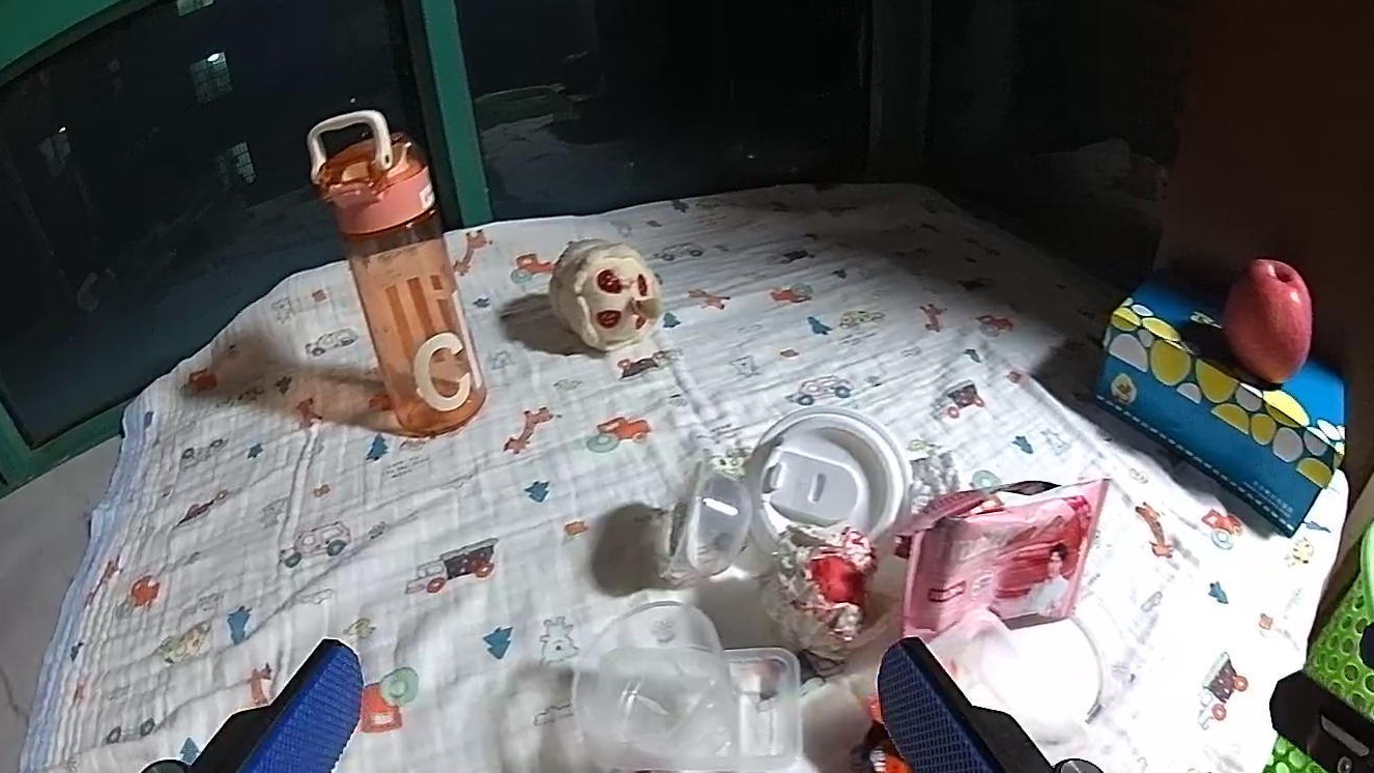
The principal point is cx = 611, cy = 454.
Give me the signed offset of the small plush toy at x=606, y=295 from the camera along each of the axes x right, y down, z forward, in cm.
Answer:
[-0.6, -13.2, 48.5]
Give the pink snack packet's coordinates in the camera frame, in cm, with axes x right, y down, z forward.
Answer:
[18.3, 3.8, 25.3]
